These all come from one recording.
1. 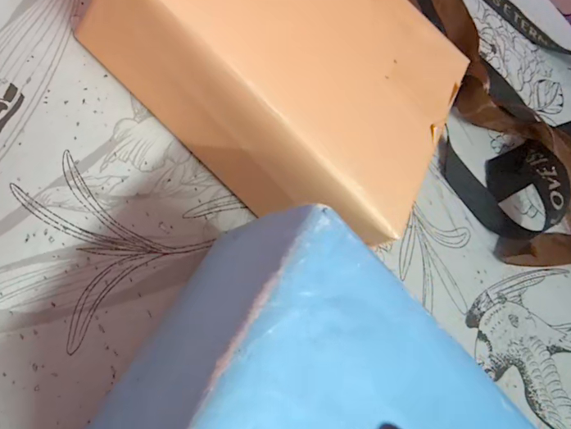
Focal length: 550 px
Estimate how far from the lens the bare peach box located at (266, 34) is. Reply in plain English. 0.25 meters or so.
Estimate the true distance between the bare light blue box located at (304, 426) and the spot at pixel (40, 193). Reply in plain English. Just about 0.14 meters.
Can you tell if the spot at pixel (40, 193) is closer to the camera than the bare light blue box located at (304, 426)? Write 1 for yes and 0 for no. 0
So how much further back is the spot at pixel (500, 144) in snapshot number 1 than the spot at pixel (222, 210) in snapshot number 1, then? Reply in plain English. Close to 0.16 meters.
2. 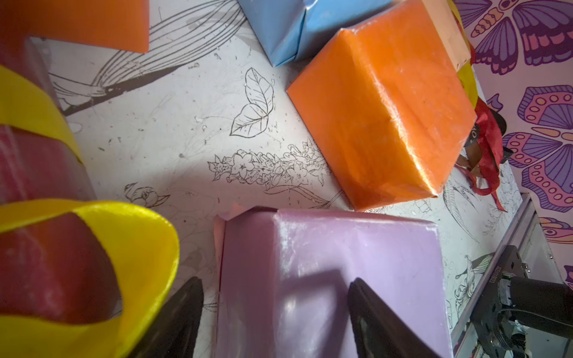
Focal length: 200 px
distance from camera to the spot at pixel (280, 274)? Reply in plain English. Approximately 0.08 meters.
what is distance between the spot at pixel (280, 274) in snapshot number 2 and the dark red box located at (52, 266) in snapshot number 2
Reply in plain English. About 0.07 meters.
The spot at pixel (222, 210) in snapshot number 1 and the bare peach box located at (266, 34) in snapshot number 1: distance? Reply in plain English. That's roughly 0.09 meters.
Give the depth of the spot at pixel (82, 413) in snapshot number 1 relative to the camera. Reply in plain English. I'd say 0.22 meters.
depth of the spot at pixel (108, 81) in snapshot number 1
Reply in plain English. Maybe 0.27 meters.
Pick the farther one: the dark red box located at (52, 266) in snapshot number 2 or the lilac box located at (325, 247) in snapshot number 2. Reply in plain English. Farther: the lilac box
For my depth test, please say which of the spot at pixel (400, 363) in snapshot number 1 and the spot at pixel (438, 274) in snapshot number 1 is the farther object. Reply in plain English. The farther one is the spot at pixel (438, 274) in snapshot number 1.
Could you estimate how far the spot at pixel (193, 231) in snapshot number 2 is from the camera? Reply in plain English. The camera is 0.14 meters from the spot at pixel (193, 231) in snapshot number 2.
